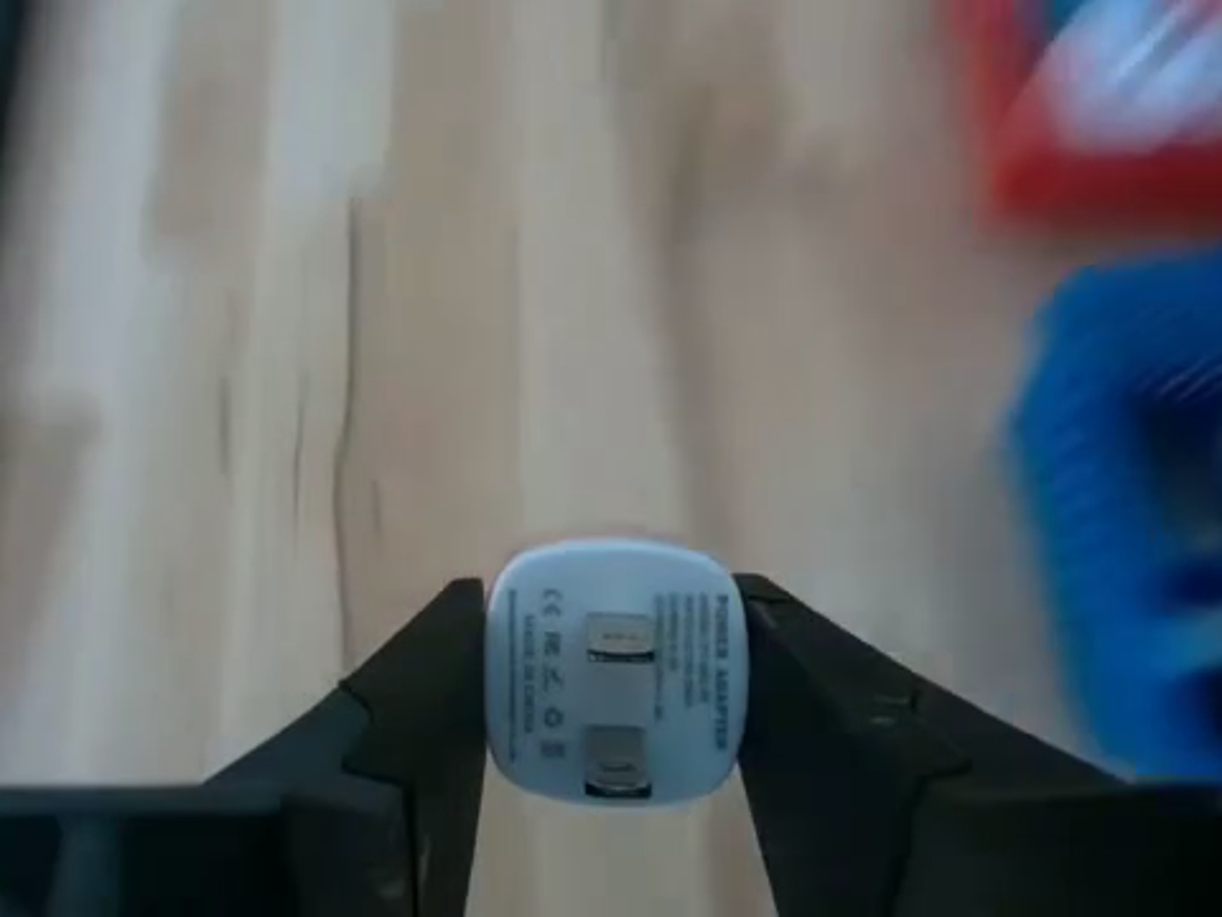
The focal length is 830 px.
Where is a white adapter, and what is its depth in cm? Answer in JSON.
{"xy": [617, 668], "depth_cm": 8.9}
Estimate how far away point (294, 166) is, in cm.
27.1
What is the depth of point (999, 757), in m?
0.06
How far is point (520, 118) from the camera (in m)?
0.27
